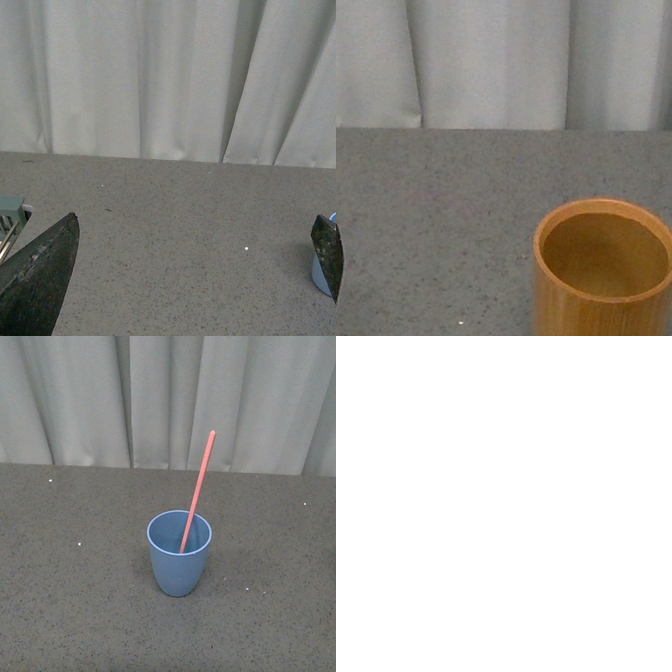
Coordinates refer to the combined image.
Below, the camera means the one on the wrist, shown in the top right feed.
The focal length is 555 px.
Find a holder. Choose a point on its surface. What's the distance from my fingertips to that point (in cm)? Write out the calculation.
Where the fingertips would meet: pixel (556, 237), depth ~ 10.0 cm
Holder: pixel (605, 314), depth ~ 29.0 cm
Forward = object depth - fingertip depth = 29.0 - 10.0 = 19.0 cm
Right of the fingertips ~ 4.1 cm
Down from the fingertips ~ 8.3 cm
Total distance = sqrt(forward**2 + right**2 + down**2) = sqrt(19.0**2 + 4.1**2 + 8.3**2) = 21.1 cm
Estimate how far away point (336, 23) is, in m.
0.584
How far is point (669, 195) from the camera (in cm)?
55.4
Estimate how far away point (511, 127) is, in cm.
66.0
